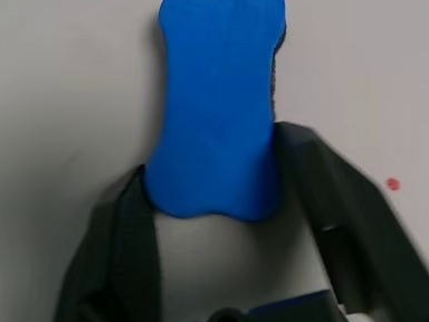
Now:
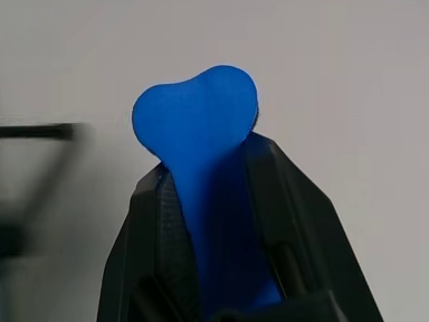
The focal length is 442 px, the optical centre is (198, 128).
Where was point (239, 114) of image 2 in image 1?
moved
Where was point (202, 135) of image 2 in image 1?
moved
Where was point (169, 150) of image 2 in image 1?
moved
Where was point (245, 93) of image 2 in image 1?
moved
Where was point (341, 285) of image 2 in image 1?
on the gripper
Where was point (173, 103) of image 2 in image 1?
moved
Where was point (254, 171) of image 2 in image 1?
on the gripper
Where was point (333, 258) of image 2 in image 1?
on the gripper
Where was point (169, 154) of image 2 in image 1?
moved
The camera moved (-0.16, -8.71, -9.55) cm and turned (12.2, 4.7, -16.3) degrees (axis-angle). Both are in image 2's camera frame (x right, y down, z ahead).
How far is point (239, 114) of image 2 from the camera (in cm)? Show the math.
In image 1: it moved, so can't triangulate
Depth ≈ 13.1 cm
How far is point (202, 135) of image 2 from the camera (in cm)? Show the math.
In image 1: it moved, so can't triangulate
Depth ≈ 12.9 cm
